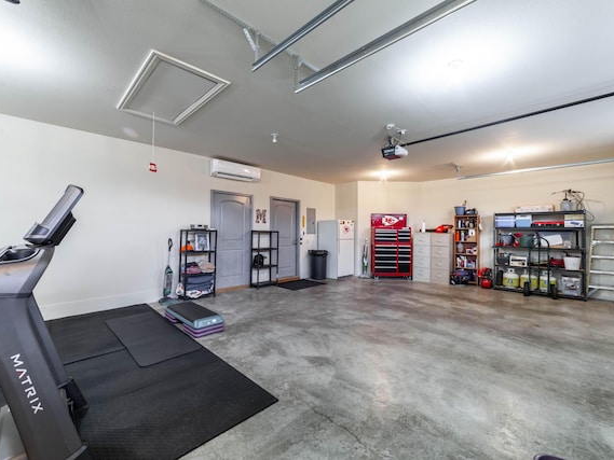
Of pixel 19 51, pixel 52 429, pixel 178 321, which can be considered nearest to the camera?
pixel 52 429

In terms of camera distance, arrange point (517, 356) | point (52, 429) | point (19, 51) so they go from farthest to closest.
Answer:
1. point (517, 356)
2. point (19, 51)
3. point (52, 429)

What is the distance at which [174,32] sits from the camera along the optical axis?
1.92 metres

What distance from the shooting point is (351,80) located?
246cm

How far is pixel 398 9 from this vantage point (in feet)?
5.58

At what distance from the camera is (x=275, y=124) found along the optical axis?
11.5 ft

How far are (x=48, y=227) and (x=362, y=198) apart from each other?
6697 millimetres

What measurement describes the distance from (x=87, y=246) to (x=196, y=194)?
1.89 meters

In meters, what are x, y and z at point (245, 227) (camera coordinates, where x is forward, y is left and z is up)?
(5.82, 1.40, 0.05)

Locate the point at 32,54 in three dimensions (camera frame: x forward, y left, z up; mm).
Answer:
(2164, 2328, 1495)

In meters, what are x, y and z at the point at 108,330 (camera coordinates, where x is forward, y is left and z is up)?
(3.28, 2.55, -1.29)

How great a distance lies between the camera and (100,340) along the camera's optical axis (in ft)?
9.75

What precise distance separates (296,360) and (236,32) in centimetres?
290

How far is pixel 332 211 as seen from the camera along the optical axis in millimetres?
7938

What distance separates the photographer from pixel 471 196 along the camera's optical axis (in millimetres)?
6663

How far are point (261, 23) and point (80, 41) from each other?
1.47m

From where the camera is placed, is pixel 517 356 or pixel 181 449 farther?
pixel 517 356

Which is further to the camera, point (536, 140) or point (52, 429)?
point (536, 140)

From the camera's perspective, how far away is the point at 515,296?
5321 millimetres

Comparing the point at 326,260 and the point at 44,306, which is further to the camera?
the point at 326,260

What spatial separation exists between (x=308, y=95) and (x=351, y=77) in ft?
1.68

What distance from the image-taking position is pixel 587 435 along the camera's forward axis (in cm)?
168

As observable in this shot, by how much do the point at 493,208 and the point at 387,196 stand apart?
8.43 feet
